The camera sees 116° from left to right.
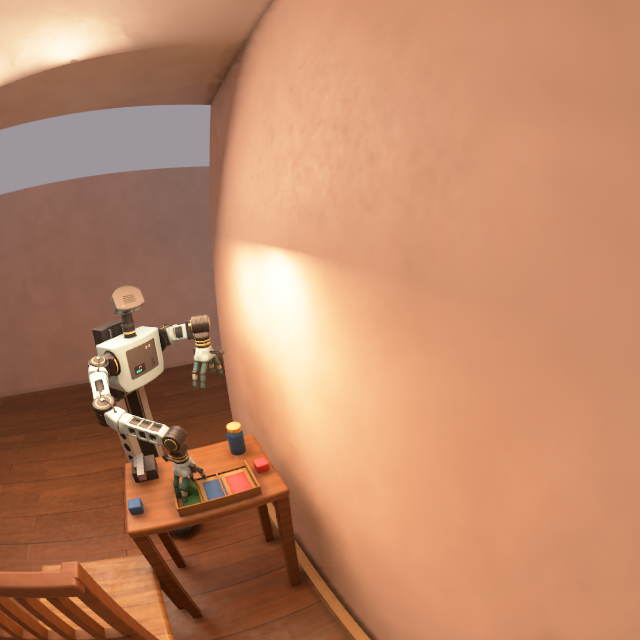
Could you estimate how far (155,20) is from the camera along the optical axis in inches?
28.56

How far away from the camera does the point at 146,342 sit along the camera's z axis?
1.321m

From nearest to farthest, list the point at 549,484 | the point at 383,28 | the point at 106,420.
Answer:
the point at 549,484 < the point at 383,28 < the point at 106,420

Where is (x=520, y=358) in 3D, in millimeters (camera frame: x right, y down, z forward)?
(264, 51, 355)

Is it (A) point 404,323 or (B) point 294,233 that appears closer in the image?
(A) point 404,323

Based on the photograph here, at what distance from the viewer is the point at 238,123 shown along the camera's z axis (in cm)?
122.2

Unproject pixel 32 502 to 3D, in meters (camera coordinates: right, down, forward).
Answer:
(-2.141, 1.359, 1.353)

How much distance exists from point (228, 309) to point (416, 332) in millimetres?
1451

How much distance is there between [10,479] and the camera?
146.8 cm

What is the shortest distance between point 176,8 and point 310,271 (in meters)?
1.197

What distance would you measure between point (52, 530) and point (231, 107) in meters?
2.801

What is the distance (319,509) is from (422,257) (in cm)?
103.0

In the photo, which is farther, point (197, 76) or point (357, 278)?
point (197, 76)

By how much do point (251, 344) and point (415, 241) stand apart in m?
1.105

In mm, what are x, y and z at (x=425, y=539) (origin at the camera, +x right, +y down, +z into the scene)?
(234, 486, 553)

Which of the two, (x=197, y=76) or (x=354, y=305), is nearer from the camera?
(x=354, y=305)

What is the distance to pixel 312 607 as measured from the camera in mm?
1072

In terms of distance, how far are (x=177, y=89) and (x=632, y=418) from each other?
2263 mm

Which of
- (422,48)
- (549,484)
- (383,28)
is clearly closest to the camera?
(549,484)

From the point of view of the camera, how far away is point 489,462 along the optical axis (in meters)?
0.409

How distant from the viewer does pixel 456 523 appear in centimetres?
47.3

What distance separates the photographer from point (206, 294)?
12.956ft

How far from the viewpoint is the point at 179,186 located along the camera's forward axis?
3.435 m
